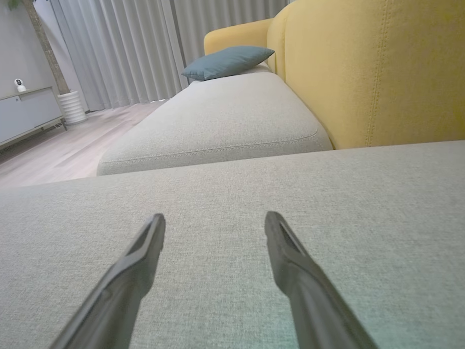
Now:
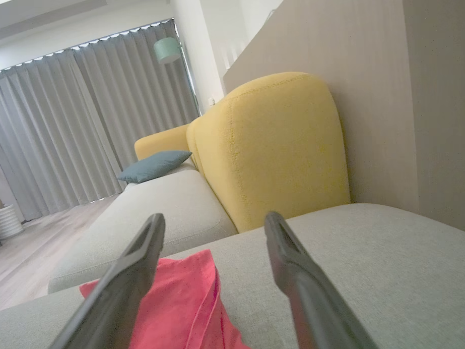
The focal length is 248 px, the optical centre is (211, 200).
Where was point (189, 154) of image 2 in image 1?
[270, 52]
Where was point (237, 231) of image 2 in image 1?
[334, 147]
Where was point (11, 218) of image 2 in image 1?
[76, 105]
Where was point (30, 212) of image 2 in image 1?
[93, 102]
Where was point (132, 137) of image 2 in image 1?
[202, 30]
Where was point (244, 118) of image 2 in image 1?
out of view
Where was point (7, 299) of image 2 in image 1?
[66, 179]
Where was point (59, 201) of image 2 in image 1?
[120, 95]
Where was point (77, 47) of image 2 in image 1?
out of view
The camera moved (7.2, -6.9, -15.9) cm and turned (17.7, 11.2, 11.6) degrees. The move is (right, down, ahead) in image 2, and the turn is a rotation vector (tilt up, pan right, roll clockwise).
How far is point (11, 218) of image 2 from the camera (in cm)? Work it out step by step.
Match in image 1: (76, 105)
Lens distortion: small
Corrected for the turn = (76, 105) rotated by (-17.7, -11.2, -11.6) degrees = (4, 214)
Disparity in x = 4 − 11 = -7 px, too small to triangulate
Depth by eye ≈ 303.3 cm
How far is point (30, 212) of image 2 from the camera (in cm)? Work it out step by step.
Match in image 1: (93, 102)
Lens distortion: small
Corrected for the turn = (93, 102) rotated by (-17.7, -11.2, -11.6) degrees = (25, 208)
Disparity in x = 25 − 30 = -5 px, too small to triangulate
Depth by eye ≈ 377.3 cm
